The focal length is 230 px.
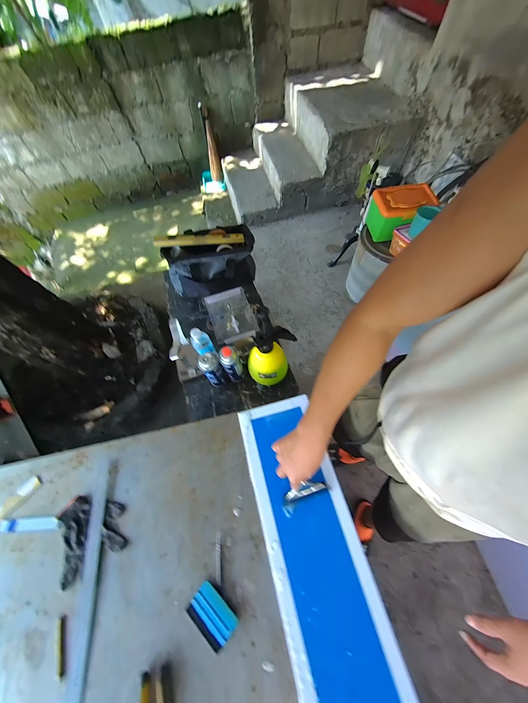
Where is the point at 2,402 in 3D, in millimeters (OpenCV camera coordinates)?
(-1344, 264, 1206)

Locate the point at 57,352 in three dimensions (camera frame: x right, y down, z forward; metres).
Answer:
(-1.086, 0.005, 1.234)

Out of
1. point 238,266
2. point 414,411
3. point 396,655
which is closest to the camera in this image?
point 414,411

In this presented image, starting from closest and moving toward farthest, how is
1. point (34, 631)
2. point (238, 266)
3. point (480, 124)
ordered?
1. point (34, 631)
2. point (238, 266)
3. point (480, 124)

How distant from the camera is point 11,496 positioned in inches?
23.72

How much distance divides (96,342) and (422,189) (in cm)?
196.4

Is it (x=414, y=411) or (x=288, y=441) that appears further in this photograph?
(x=288, y=441)

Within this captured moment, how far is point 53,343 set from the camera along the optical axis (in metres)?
1.20

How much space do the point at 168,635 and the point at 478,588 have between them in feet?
4.18

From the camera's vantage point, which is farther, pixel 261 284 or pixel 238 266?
pixel 261 284

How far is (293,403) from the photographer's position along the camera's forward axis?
2.188ft

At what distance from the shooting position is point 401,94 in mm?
1794

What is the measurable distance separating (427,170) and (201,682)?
264.3 cm

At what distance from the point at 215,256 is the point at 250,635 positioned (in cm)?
110.6

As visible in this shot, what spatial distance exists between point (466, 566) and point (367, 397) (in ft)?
3.75

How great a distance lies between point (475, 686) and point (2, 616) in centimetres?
154.8

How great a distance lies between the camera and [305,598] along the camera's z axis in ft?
1.60

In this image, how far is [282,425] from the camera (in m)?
0.64

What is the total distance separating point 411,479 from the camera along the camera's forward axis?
0.47 meters

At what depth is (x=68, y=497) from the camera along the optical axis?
0.60m

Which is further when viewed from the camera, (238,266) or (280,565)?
(238,266)

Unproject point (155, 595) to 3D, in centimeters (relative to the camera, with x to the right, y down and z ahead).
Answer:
(-23.6, 52.9, 50.9)

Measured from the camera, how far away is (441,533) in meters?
0.50
